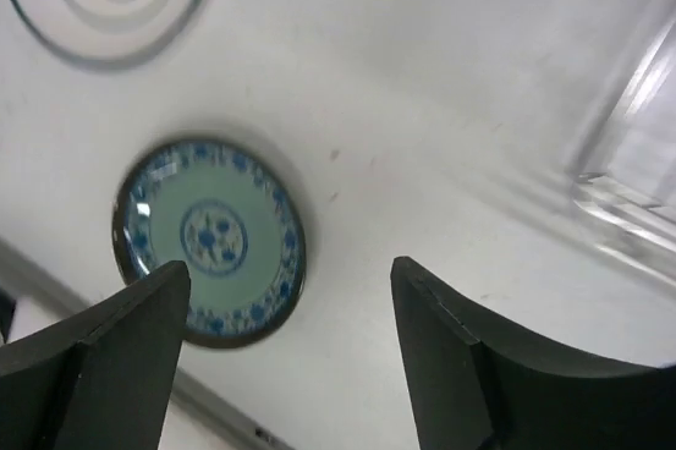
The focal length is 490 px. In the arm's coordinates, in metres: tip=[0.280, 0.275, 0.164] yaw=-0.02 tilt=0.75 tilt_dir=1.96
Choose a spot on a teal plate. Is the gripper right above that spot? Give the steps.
Teal plate: at (202, 204)
Where the gripper would land: (390, 187)
Offset right in the picture ≈ -0.131 m
Offset up in the picture ≈ -0.017 m
Picture right, in the arm's axes = (cos(yaw), sin(yaw)) = (cos(-0.02), sin(-0.02)) = (1.000, -0.020)
Picture up, in the arm's axes = (-sin(yaw), cos(yaw)) = (0.020, 1.000)
Move = offset right * picture right + offset up * picture up = -0.131 * (1.000, -0.020) + (-0.017) * (0.020, 1.000) = (-0.131, -0.014) m
Target = tip + move = (0.280, 0.275) + (-0.131, -0.014) = (0.149, 0.261) m
Length of the move = sqrt((-0.131)^2 + (-0.014)^2) = 0.132 m
Lined up (within 0.02 m)? 0.132 >= 0.02, so no
